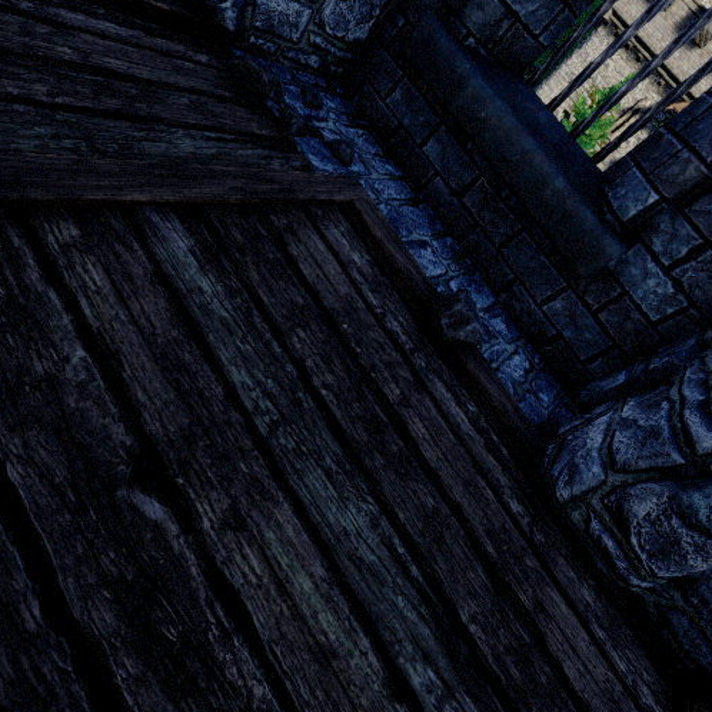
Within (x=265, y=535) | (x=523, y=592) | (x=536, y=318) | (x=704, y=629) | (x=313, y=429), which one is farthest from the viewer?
(x=536, y=318)

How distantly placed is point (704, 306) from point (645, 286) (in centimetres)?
30

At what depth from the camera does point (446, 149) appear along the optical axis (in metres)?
3.01

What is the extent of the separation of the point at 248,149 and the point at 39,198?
117 centimetres

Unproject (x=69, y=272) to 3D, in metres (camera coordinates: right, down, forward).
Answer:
(-0.77, -0.23, 1.22)

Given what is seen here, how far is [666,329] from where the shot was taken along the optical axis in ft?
8.44

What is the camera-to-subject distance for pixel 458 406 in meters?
2.04

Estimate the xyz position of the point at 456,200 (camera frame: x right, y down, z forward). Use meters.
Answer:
(0.69, -1.08, 3.07)

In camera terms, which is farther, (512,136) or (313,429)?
(512,136)

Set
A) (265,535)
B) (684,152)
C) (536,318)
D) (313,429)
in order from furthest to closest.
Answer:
1. (536,318)
2. (684,152)
3. (313,429)
4. (265,535)

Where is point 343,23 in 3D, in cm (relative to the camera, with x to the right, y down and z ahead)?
(-8, -218, 283)

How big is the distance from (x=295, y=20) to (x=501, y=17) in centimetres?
125

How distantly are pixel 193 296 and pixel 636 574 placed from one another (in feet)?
6.30

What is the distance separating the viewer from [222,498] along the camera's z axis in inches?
46.8

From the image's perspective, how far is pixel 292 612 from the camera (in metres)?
1.16

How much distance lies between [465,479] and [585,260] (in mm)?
1513

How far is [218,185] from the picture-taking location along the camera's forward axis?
5.67 ft

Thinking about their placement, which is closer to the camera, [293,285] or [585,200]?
[293,285]

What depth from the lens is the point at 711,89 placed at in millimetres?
2405

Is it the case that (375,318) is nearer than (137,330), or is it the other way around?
(137,330)

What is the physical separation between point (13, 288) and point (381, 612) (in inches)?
49.8

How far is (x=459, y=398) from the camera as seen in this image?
2084mm

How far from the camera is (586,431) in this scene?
6.80 ft
